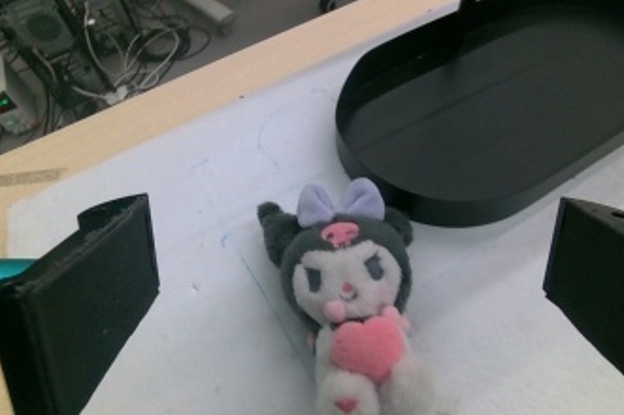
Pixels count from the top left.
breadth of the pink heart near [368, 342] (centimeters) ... 2.7
